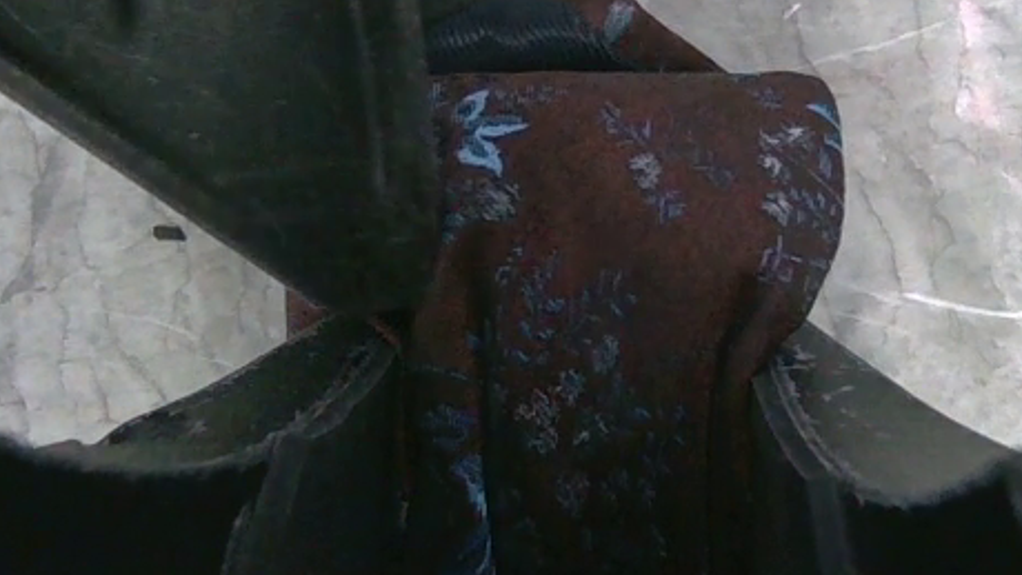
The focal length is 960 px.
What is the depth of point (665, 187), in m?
0.109
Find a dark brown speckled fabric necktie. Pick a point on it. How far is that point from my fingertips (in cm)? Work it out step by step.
Where the fingertips would meet: at (595, 258), depth ≈ 14.9 cm
Dark brown speckled fabric necktie: at (640, 167), depth ≈ 11.0 cm
Forward = object depth − fingertip depth = 11.0 − 14.9 = -3.9 cm
Right of the fingertips ≈ 0.7 cm
Down from the fingertips ≈ -1.5 cm
Total distance = √(forward² + right² + down²) = √((-3.9)² + 0.7² + (-1.5)²) = 4.2 cm
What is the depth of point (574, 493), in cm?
10.9
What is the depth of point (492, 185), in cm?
10.7
